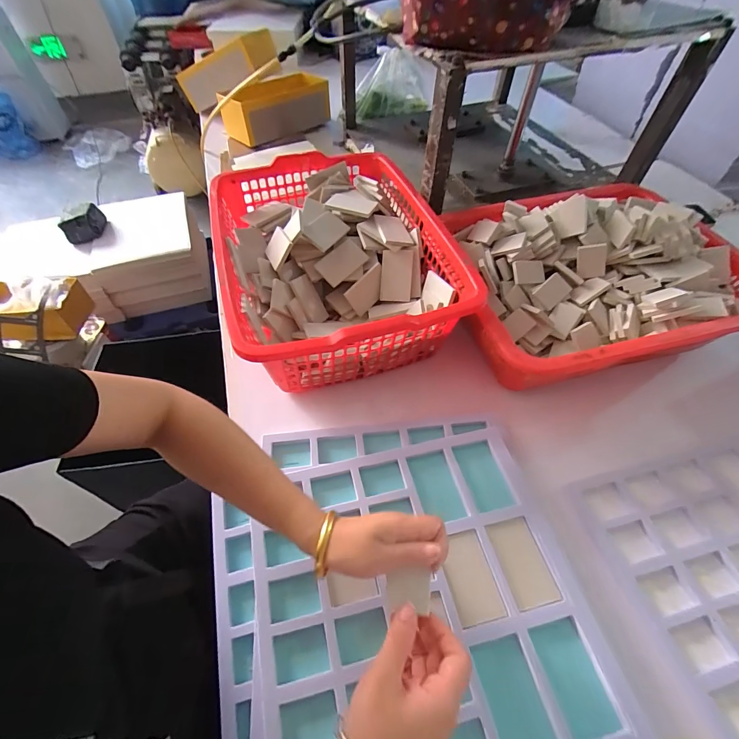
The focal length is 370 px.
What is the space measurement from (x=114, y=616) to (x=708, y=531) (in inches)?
26.72

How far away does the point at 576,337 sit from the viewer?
600 millimetres

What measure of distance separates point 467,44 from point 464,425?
54.6 centimetres

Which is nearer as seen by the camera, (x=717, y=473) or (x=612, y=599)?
(x=612, y=599)

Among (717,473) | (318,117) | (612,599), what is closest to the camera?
(612,599)

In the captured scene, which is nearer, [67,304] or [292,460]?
[292,460]

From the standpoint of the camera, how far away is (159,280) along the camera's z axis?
1.379 meters

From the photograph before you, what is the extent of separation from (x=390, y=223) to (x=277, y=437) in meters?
0.430

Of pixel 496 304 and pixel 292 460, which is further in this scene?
pixel 496 304

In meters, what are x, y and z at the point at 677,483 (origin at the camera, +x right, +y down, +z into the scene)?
(0.410, 0.150, 0.521)

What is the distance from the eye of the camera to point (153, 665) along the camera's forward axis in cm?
35.4

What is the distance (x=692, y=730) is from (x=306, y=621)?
38.5 cm

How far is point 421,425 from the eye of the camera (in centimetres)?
54.5

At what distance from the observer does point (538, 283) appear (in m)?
0.623

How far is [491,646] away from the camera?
398mm

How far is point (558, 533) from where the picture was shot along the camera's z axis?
0.471 m

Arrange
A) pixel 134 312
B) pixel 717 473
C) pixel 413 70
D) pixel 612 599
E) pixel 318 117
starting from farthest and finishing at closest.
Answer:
pixel 134 312
pixel 318 117
pixel 413 70
pixel 717 473
pixel 612 599

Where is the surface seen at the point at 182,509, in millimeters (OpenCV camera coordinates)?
(-276, 203, 527)

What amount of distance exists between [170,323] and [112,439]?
51.52 inches

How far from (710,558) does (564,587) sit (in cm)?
19.7

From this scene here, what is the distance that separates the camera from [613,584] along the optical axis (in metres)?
0.449

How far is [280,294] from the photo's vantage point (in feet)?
2.001

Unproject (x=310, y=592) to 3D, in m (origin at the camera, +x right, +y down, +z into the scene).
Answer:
(-0.069, 0.249, 0.417)
